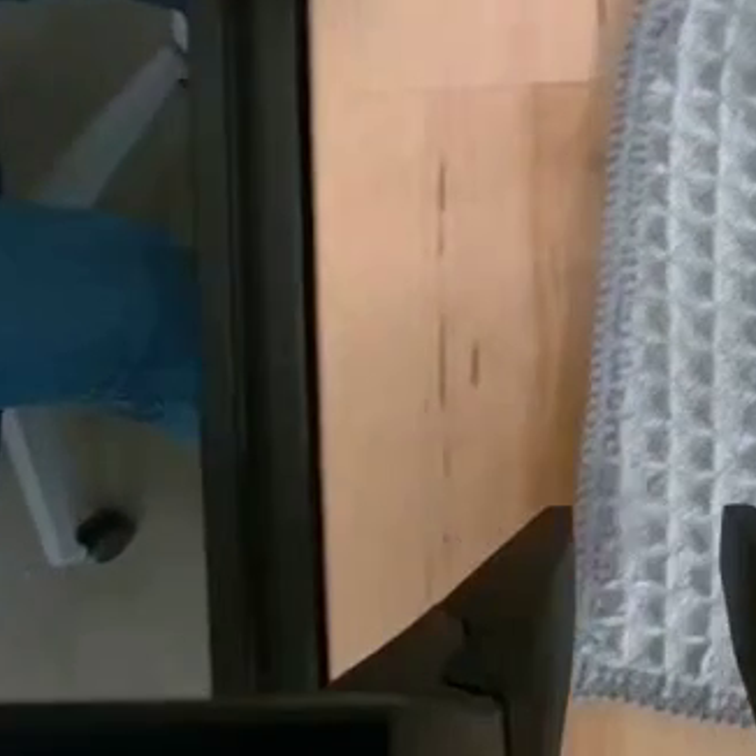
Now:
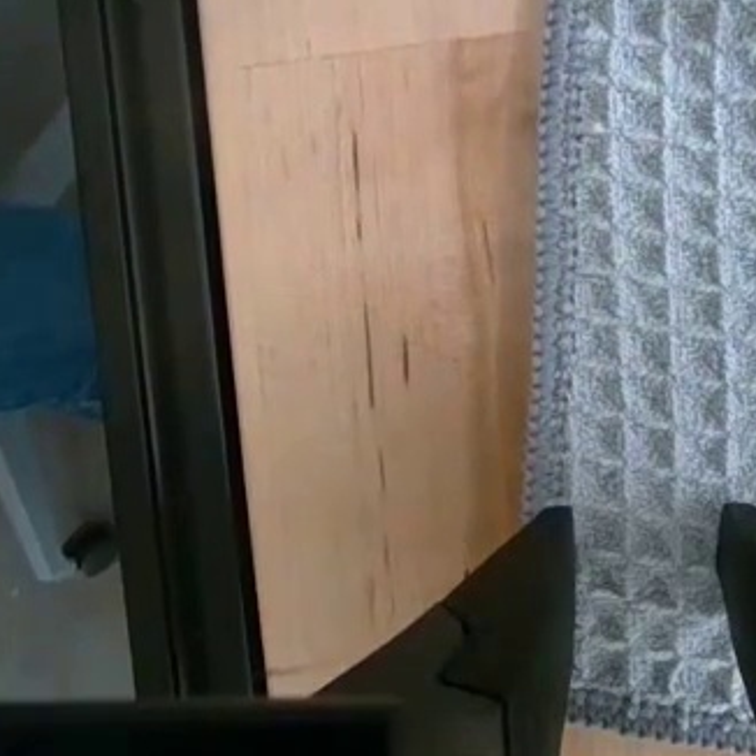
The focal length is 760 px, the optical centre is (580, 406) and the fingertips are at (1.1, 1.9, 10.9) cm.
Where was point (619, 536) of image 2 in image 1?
[662, 532]
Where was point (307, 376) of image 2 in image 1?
[384, 377]
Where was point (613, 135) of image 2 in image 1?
[673, 175]
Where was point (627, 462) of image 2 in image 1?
[671, 465]
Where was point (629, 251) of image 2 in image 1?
[681, 278]
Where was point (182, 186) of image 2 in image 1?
[283, 202]
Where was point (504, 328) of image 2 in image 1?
[566, 342]
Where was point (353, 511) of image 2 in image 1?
[419, 502]
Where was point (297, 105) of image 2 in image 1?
[392, 133]
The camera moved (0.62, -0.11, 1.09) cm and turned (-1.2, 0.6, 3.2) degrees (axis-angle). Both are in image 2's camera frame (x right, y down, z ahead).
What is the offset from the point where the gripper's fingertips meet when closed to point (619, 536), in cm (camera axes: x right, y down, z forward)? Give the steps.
In image 1: (662, 532)
Lens distortion: small
Without the rotation = (662, 532) rotated by (1.2, -0.6, -3.2) degrees = (660, 511)
Disparity in x = 660 − 619 = 41 px
Pixels from centre = 660 − 580 = 80 px
Depth = (focal length × move right − pixels from centre × move ahead) ÷ disparity = (760 × 0.62 − 80 × 1.09) ÷ 41 = (471.2 − 87.2) ÷ 41 = 384 ÷ 41 = 9.4 cm
Right of the camera = (x − centre x) × depth ÷ focal length = (619 − 580) × 9.4 ÷ 760 = 0.5 cm
Down from the camera = (y − centre y) × depth ÷ focal length = (536 − 406) × 9.4 ÷ 760 = 1.6 cm
From the fingertips = (right, down, depth) − fingertips = (0.5, 1.6, 9.4) − (1.1, 1.9, 10.9) = (-0.6, -0.3, -1.5) cm
Between the fingers? yes
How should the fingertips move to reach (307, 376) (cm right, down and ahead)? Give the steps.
In image 1: (384, 377)
Lens distortion: small
Without the rotation = (384, 377) rotated by (1.2, -0.6, -3.2) degrees = (374, 372)
Disparity in x = 374 − 307 = 67 px
Pixels from centre = 374 − 580 = -206 px
Depth = (focal length × move right − pixels from centre × move ahead) ÷ disparity = (760 × 0.62 − (-206) × 1.09) ÷ 67 = (471.2 − (-224.54)) ÷ 67 = 695.74 ÷ 67 = 10.4 cm
Right of the camera = (x − centre x) × depth ÷ focal length = (307 − 580) × 10.4 ÷ 760 = -3.7 cm
Down from the camera = (y − centre y) × depth ÷ focal length = (376 − 406) × 10.4 ÷ 760 = -0.4 cm
From the fingertips = (right, down, depth) − fingertips = (-3.7, -0.4, 10.4) − (1.1, 1.9, 10.9) = (-4.8, -2.3, -0.5) cm
Between the fingers? no
